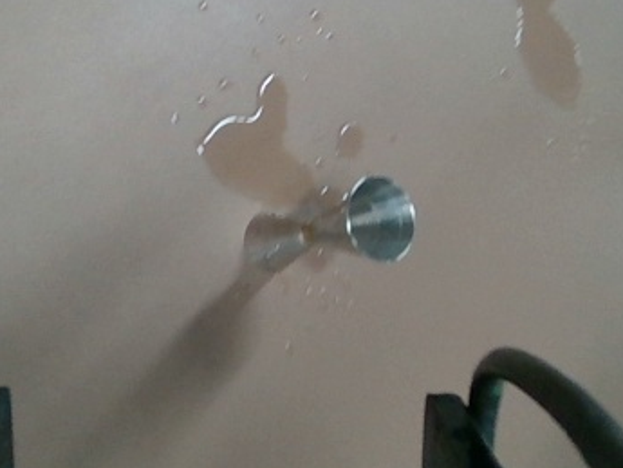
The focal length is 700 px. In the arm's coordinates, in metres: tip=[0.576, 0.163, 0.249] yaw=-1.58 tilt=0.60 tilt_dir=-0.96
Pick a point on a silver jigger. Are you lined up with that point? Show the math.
Silver jigger: pixel (371, 226)
Spot straight below the gripper: (20, 383)
Offset right in the picture ≈ 0.161 m
Offset up in the picture ≈ 0.079 m
Picture right, in the arm's axes = (cos(yaw), sin(yaw)) = (cos(-1.58), sin(-1.58)) = (-0.009, -1.000)
Picture up, in the arm's axes = (-sin(yaw), cos(yaw)) = (1.000, -0.009)
Move = offset right * picture right + offset up * picture up = 0.161 * (-0.009, -1.000) + 0.079 * (1.000, -0.009) = (0.078, -0.162) m
Target = tip + move = (0.576, 0.163) + (0.078, -0.162) = (0.654, 0.001) m
Length of the move = sqrt(0.078^2 + (-0.162)^2) = 0.180 m
Lined up (within 0.02 m)? 0.180 >= 0.02, so no
